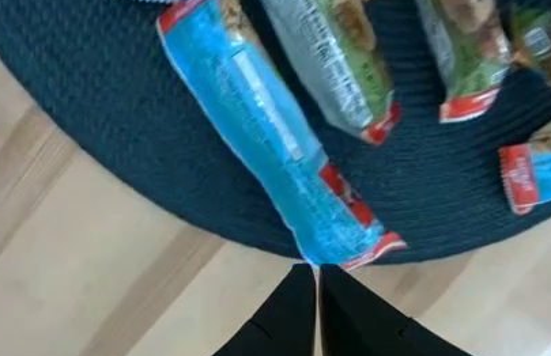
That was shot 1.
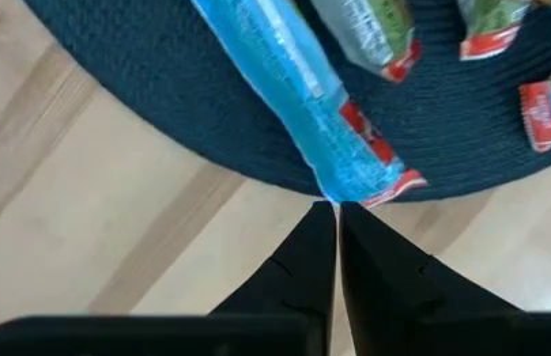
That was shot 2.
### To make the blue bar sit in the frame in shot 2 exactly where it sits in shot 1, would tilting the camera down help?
no

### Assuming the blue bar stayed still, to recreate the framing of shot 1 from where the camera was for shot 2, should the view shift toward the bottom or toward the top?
toward the top

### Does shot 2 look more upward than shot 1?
no

